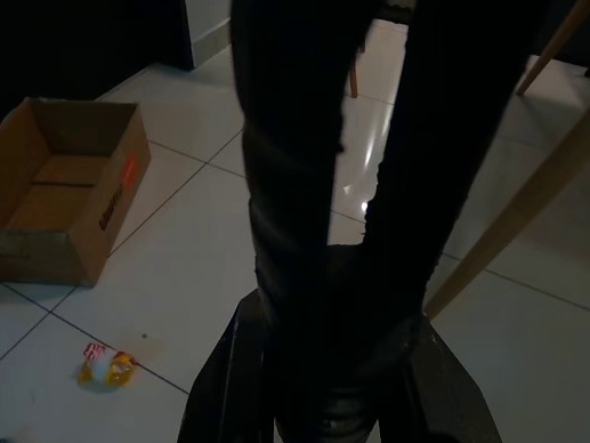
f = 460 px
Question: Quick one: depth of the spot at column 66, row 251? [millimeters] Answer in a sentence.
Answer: In camera coordinates, the spot at column 66, row 251 has a depth of 900 mm.

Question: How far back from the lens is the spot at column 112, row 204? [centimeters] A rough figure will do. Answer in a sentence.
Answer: Seen from the camera, the spot at column 112, row 204 lies at a depth of 104 cm.

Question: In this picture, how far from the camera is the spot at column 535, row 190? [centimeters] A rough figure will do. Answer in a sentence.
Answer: Along the camera's viewing axis, the spot at column 535, row 190 is 70 cm out.

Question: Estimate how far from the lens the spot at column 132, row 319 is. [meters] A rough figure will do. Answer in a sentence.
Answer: The spot at column 132, row 319 lies at roughly 0.94 m from the camera.

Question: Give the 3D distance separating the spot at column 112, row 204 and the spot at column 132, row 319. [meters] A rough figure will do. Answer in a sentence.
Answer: A string stretched from the spot at column 112, row 204 to the spot at column 132, row 319 would measure 0.27 m.

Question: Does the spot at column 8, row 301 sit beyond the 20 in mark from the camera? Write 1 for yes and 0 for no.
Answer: 1

